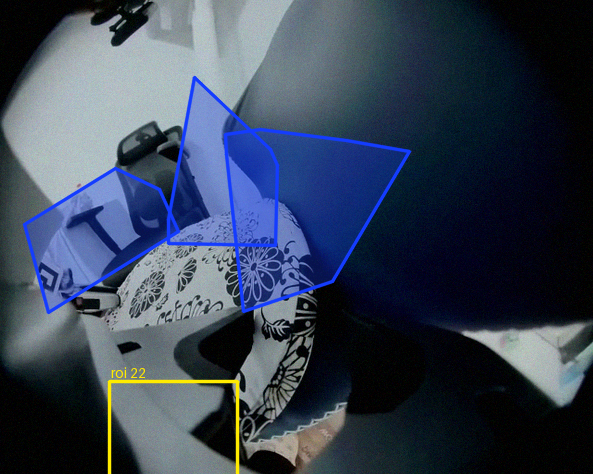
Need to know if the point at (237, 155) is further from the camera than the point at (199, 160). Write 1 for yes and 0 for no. 0
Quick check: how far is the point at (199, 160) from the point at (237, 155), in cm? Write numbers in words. Eighty-one centimetres.
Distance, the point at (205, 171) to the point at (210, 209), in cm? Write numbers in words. Twenty-seven centimetres.
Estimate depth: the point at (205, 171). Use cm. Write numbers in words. Eighty-one centimetres.
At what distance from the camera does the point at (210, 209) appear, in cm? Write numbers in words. Ninety-three centimetres.
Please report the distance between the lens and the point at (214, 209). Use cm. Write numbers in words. Ninety-four centimetres.
